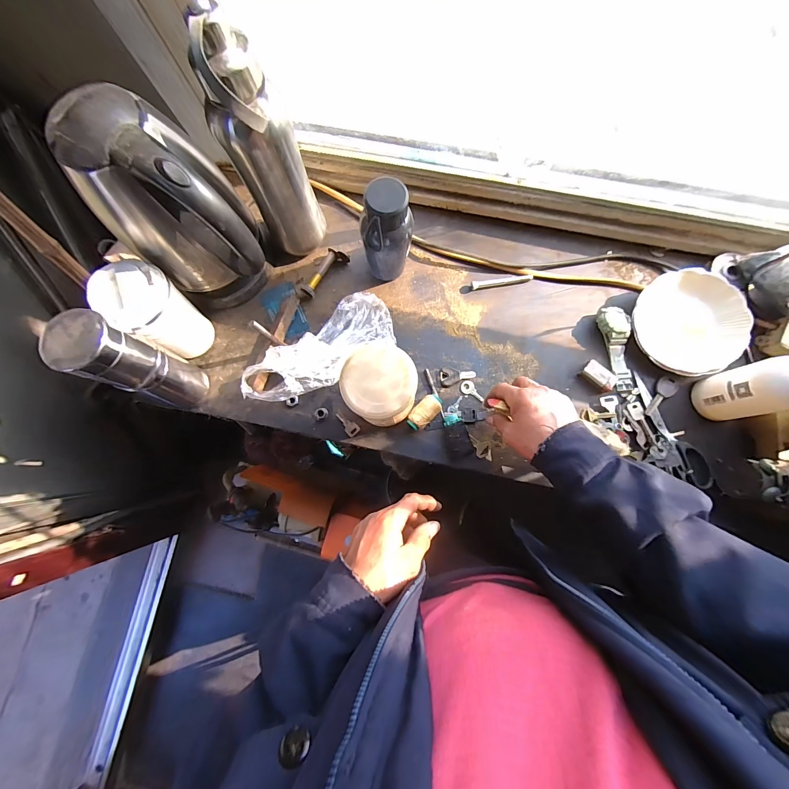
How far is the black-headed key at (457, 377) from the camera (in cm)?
49.7
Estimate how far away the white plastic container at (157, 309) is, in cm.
44.4
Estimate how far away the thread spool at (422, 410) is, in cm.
47.6
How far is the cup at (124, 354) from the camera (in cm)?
41.4
